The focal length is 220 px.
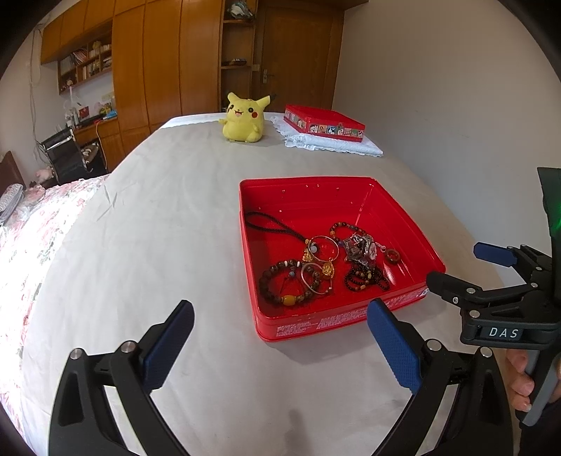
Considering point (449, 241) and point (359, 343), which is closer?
point (359, 343)

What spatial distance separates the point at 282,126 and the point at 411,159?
40.26 inches

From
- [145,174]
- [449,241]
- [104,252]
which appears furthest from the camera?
[145,174]

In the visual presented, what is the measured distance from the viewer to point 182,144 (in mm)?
589

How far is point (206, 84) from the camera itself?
1502mm

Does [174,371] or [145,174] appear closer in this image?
[174,371]

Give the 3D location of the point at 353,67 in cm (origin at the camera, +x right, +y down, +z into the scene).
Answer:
(76.6, -179.0, 162.2)

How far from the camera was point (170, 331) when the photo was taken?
0.266 feet

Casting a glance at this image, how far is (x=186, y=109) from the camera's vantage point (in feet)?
5.355

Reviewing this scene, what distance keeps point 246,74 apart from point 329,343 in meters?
2.369

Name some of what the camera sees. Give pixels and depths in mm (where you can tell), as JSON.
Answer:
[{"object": "brown ring", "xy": [392, 255]}, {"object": "flowered quilt", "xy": [42, 218]}, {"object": "white lace cloth", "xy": [333, 143]}, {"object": "gold bangle", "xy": [324, 249]}, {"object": "yellow plush toy", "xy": [243, 117], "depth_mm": 535}, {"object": "silver watch", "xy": [361, 247], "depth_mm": 317}]

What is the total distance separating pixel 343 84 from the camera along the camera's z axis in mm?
1914

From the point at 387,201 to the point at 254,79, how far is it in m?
2.445

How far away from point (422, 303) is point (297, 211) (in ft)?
0.858

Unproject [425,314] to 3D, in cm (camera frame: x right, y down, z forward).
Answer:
(20.9, 11.0, 24.4)

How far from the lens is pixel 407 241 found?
0.301 meters

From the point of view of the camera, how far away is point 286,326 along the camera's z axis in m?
0.190

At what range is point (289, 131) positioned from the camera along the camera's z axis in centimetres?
66.9
